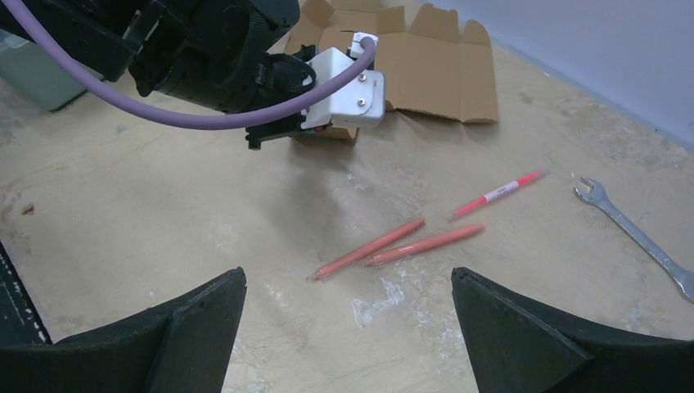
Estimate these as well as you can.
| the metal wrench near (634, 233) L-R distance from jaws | Right 32.5 centimeters |
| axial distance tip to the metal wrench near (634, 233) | 16.7 centimeters |
